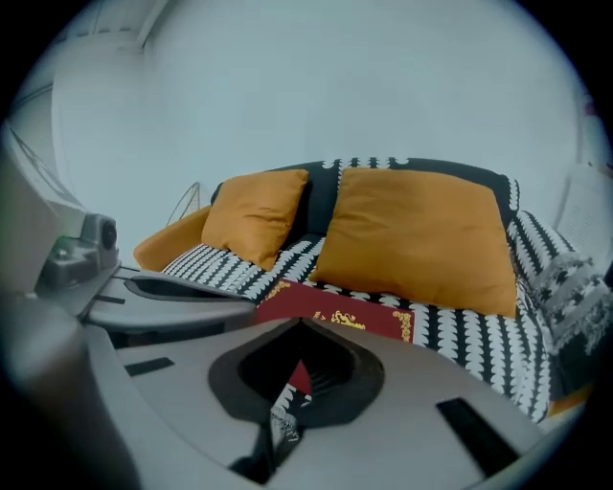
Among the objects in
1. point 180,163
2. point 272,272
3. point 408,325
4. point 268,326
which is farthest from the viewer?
point 180,163

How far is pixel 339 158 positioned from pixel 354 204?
29.6 cm

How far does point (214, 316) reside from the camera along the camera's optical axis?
70 millimetres

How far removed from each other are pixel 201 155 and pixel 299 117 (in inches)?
31.51

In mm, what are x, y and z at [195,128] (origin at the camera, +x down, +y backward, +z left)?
(-842, -727, 793)

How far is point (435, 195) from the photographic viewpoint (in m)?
0.257

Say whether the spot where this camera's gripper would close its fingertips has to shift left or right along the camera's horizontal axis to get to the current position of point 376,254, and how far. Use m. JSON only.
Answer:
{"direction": "right", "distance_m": 0.149}

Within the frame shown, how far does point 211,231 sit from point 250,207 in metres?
0.257

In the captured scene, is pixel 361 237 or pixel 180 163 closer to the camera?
pixel 361 237

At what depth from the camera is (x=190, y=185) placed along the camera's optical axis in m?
1.026

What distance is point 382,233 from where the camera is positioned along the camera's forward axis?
281 millimetres

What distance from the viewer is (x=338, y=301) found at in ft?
0.809

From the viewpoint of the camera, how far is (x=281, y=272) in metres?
0.416

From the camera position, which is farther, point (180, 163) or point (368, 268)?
point (180, 163)

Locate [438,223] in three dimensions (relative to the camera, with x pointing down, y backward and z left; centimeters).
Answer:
(-4.4, -23.6, -27.2)

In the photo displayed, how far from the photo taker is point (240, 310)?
0.090m

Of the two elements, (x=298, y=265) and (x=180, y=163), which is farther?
(x=180, y=163)

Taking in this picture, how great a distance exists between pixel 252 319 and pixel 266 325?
1.4cm

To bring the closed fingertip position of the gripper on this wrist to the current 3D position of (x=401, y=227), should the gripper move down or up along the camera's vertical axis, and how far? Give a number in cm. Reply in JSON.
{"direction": "up", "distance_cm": 9.0}

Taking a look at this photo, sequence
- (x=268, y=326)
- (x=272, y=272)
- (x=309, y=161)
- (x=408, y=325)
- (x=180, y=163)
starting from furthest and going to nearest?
1. (x=180, y=163)
2. (x=309, y=161)
3. (x=272, y=272)
4. (x=408, y=325)
5. (x=268, y=326)

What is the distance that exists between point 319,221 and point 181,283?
1.794ft

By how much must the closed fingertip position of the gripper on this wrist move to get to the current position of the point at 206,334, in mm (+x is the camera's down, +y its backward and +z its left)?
(-4, 43, 48)

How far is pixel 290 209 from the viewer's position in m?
0.505

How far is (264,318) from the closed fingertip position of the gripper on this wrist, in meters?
0.173

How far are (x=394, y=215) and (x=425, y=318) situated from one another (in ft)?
0.726

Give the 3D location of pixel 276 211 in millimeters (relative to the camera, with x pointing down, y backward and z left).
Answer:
(-113, -483, 100)

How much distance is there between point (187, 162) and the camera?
3.039ft
